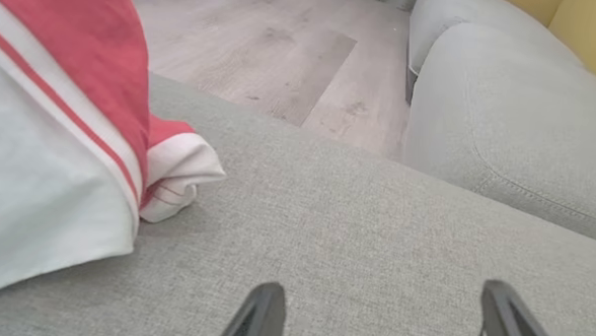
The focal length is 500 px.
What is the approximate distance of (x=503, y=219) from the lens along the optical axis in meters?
0.36

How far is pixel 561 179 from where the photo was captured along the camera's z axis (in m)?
0.57

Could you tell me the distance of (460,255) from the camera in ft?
0.93

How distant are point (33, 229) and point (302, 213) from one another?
0.436ft

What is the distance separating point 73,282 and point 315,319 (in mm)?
95

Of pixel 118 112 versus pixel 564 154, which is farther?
pixel 564 154

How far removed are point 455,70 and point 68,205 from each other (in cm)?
96.0

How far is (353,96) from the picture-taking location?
5.471 ft

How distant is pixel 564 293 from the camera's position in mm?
275

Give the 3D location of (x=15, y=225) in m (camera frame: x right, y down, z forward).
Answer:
(-0.094, 0.020, 0.182)

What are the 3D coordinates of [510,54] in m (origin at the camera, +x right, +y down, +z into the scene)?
(0.471, -0.254, 1.097)

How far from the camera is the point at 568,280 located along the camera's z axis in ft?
0.95

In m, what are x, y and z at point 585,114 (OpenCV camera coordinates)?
(0.492, -0.098, 0.812)

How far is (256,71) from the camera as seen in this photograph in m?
1.58

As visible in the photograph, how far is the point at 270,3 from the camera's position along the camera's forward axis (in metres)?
2.36

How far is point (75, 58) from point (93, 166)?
1.57 inches

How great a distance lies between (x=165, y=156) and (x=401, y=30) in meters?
2.80

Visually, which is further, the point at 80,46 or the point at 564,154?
the point at 564,154

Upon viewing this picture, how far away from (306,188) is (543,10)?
8.633 feet

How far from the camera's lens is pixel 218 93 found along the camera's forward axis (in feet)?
4.47
